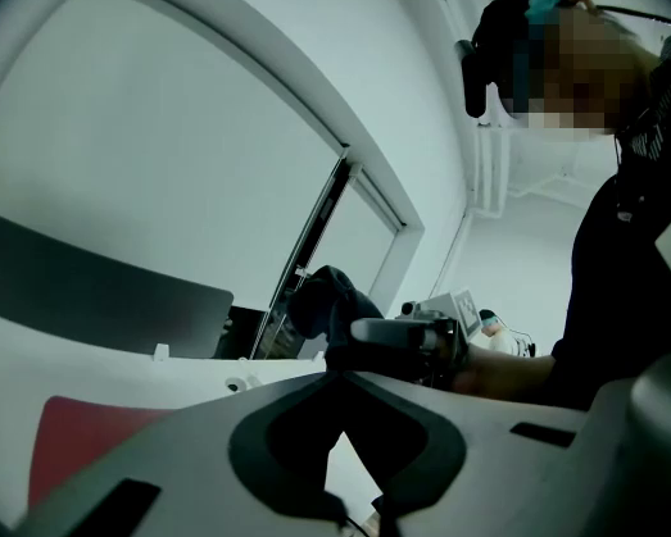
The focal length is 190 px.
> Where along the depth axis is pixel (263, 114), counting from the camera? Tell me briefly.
It's roughly 56.1 cm from the lens.
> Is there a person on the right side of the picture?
Yes, a person in dark clothing is on the right.
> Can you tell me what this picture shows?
A wrist or hand-held camera looks past dark gripper jaws at a person in dark clothing holding a dark device in a white-walled room, with a dark panel and a red object on the left.
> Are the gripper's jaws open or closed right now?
They look open.
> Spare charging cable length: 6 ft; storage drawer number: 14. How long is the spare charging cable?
6 ft
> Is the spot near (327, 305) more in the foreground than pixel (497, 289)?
yes
